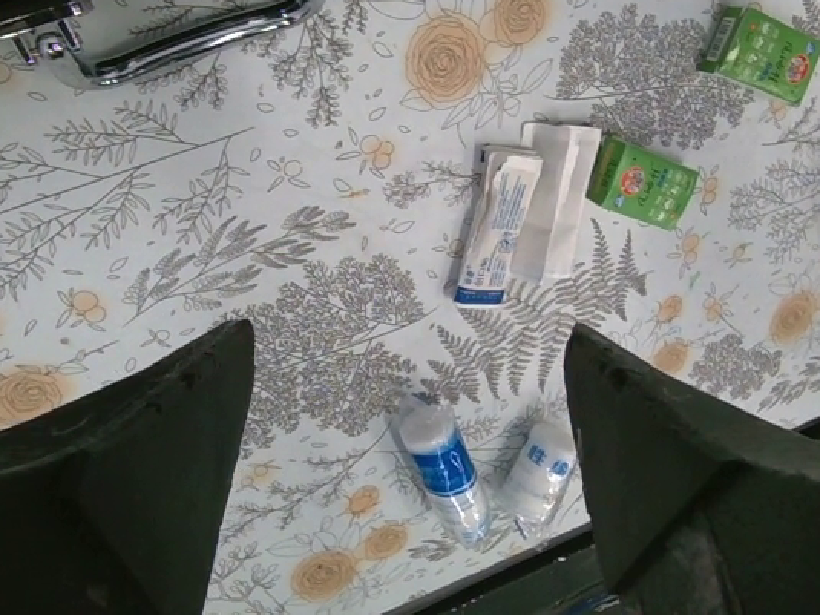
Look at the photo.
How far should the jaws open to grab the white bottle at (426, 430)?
About 28 millimetres
